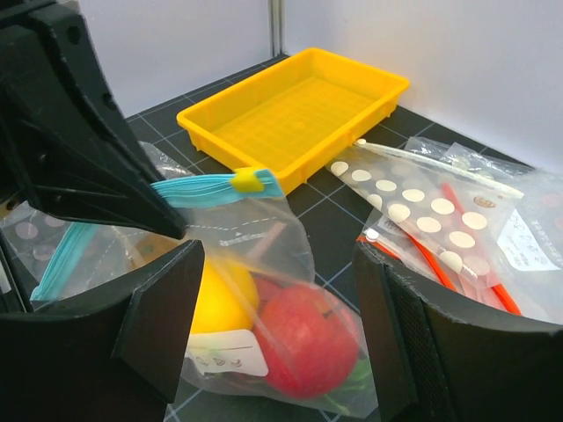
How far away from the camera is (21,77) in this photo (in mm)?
137

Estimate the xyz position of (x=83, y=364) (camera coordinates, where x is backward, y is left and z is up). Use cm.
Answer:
(-6.1, 3.6, -2.8)

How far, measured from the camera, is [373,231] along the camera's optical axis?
18.35 inches

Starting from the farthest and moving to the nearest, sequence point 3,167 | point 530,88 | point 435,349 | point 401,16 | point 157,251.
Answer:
point 401,16 > point 530,88 > point 157,251 > point 3,167 > point 435,349

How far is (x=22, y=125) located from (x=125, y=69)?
2.006 ft

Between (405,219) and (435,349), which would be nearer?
(435,349)

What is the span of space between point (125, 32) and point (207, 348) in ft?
2.11

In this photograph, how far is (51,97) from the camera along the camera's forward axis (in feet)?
0.49

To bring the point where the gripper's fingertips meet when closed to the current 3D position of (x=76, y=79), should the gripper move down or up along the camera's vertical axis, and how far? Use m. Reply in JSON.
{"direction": "up", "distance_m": 0.079}

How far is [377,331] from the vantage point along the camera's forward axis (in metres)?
0.11

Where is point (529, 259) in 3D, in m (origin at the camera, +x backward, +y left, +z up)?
(-0.426, -0.308, -0.061)

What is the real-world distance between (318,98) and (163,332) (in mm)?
676

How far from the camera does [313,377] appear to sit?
0.23 m

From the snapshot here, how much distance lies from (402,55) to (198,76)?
449 mm

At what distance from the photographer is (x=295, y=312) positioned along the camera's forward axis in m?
0.24

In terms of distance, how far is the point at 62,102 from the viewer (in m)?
0.15

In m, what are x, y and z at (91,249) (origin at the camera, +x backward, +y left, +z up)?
(-0.248, 0.139, -0.028)

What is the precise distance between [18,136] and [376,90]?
2.123 feet

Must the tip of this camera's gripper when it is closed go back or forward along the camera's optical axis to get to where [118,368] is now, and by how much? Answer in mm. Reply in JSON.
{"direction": "back", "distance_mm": 75}

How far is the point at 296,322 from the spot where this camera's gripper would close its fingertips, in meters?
0.10

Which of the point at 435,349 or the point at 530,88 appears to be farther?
the point at 530,88

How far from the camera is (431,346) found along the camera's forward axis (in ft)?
0.23

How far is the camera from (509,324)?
0.07m

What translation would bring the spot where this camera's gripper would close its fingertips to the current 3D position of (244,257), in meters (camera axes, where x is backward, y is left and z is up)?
(-0.055, 0.020, -0.009)

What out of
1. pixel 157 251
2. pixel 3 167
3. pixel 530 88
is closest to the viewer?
pixel 3 167

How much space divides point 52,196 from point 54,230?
0.35m
